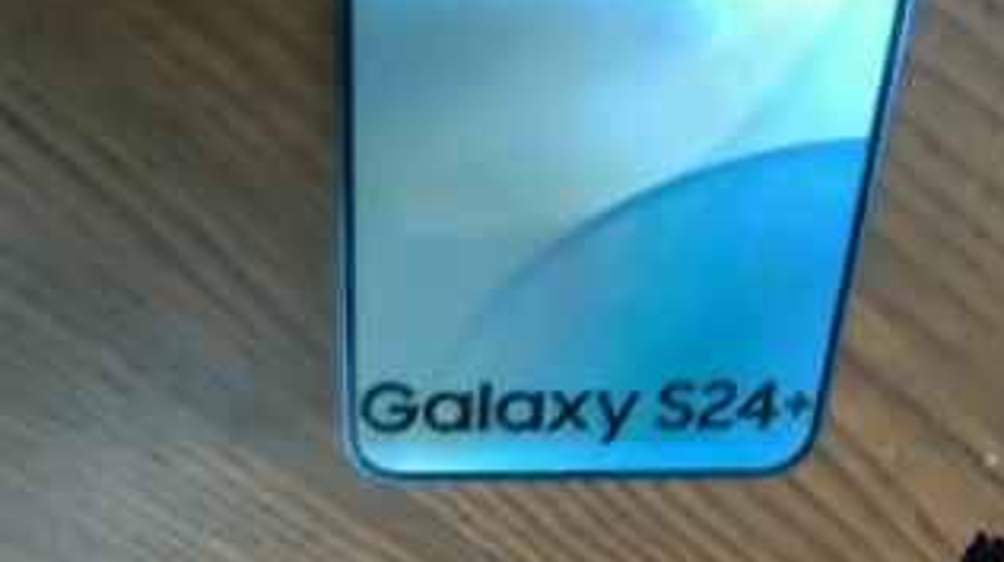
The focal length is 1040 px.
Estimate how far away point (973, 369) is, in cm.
17.0
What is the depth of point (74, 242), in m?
0.150
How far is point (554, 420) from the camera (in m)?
0.158
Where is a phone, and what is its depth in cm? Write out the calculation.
Pixel: (637, 61)
Opposite edges: (341, 80), (897, 80)
Apparent span = 897 − 341 = 556 px
Actual span ≈ 7.4 cm
Depth = focal length × actual span / apparent span = 1040 × 7.4 / 556 = 13.8 cm
